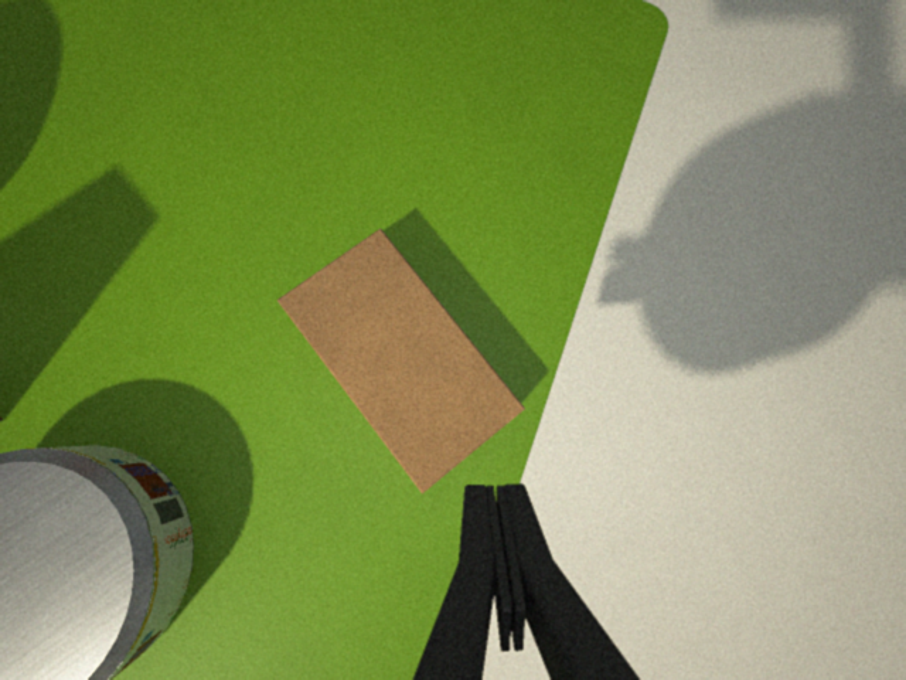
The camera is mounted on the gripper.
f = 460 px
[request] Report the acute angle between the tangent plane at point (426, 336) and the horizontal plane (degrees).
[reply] 0
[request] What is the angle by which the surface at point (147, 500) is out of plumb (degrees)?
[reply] 0
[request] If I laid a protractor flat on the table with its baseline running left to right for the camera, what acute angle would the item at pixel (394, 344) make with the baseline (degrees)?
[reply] 52
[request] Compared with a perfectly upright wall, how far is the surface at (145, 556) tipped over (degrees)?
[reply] 44
